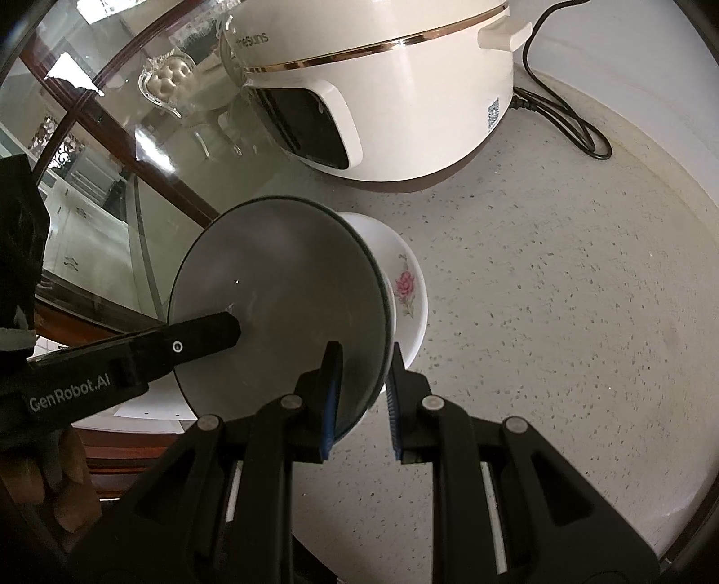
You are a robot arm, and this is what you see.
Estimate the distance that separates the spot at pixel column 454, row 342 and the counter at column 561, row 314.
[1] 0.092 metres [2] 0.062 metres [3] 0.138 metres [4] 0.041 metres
1
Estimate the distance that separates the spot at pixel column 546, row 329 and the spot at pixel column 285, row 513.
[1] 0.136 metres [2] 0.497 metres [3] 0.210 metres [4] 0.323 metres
3
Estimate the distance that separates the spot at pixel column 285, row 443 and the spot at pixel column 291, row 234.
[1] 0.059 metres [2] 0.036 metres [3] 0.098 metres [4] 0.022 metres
3
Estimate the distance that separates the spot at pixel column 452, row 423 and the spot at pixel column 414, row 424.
0.011 metres
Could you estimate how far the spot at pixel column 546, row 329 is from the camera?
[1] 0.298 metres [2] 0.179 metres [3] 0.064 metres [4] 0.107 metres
2
